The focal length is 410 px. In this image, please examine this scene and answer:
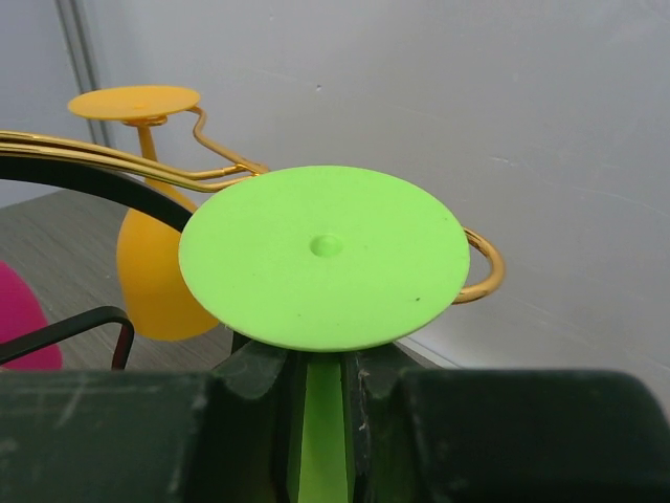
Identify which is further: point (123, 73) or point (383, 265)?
point (123, 73)

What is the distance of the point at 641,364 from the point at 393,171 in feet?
0.868

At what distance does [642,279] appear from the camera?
302 mm

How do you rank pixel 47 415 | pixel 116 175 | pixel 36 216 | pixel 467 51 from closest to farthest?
pixel 47 415
pixel 116 175
pixel 467 51
pixel 36 216

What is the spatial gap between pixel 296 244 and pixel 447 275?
3.7 cm

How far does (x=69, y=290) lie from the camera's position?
1.564 feet

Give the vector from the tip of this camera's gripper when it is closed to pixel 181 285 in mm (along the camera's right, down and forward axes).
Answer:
(-100, 2, 134)

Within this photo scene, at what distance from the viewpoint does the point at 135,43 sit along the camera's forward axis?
0.586 meters

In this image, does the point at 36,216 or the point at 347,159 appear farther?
the point at 36,216

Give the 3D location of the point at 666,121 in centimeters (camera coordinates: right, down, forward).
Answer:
(21.3, -8.5, 25.7)

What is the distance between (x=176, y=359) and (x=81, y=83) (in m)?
0.551

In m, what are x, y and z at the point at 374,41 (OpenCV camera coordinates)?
(0.039, -0.189, 0.360)

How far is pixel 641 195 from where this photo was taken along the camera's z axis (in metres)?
0.281

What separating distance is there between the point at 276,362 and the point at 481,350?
38.0 centimetres

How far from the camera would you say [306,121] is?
0.444 meters

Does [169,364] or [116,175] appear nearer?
[116,175]

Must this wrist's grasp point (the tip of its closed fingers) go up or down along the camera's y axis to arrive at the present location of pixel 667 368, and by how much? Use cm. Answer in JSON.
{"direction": "down", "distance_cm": 6.9}

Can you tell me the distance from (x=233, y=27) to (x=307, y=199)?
425mm

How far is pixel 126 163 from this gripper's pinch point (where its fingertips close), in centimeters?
8.9

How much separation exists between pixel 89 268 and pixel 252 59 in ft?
1.064

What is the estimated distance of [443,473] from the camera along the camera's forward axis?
0.030m

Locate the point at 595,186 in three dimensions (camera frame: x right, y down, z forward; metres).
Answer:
(0.194, -0.051, 0.297)

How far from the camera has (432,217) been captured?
11.4cm

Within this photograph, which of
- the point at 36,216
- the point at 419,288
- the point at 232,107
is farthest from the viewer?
the point at 36,216

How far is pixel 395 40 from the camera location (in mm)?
348

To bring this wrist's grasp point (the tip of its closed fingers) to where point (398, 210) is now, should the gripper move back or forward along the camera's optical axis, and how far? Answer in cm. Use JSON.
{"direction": "back", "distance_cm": 3.2}

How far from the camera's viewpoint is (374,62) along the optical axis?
36.8 centimetres
